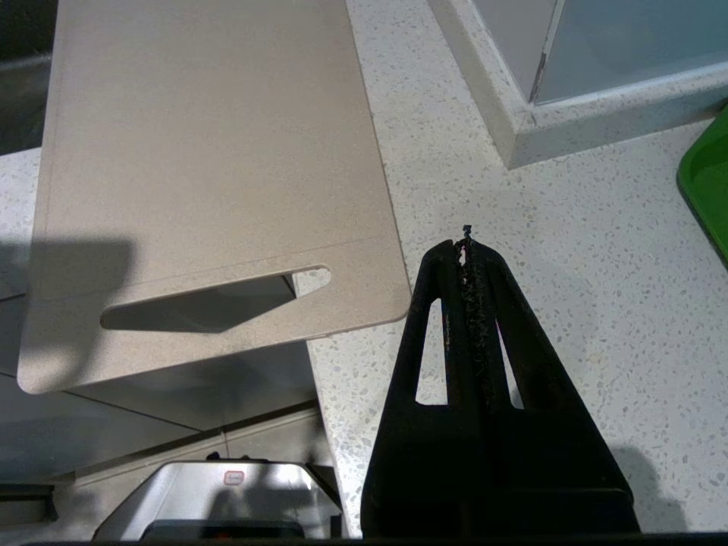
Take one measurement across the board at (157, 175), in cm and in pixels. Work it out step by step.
Actual size ~ 24.1 cm
Edge pixels: (36, 200), (374, 131)
Size in the image = sqrt((374 - 36)**2 + (200 - 131)**2) = 345 px
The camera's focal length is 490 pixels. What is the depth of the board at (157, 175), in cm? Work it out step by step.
Depth = focal length * actual size / size in the image = 490 * 24.1 / 345 = 34.2 cm
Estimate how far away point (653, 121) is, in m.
0.354
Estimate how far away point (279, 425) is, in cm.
111.4
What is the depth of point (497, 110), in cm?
34.5
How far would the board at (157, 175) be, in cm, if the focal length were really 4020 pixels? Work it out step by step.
Depth = focal length * actual size / size in the image = 4020 * 24.1 / 345 = 280.8 cm
